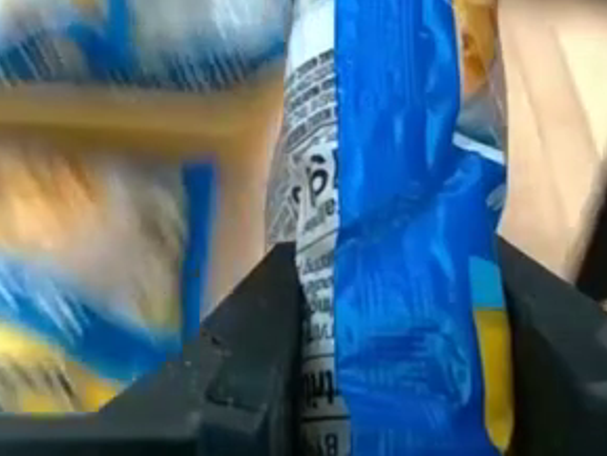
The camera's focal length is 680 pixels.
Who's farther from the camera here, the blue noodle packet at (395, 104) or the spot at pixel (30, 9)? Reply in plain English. The spot at pixel (30, 9) sits farther back.
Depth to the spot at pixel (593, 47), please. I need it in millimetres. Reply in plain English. Somewhere near 370mm.
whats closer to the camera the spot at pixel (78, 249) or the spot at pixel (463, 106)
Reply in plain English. the spot at pixel (463, 106)
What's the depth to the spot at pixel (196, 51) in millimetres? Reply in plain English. About 226mm.
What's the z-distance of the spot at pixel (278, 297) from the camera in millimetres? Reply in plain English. Roughly 86mm.
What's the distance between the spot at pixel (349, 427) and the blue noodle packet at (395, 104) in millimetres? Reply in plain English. The distance is about 39mm.
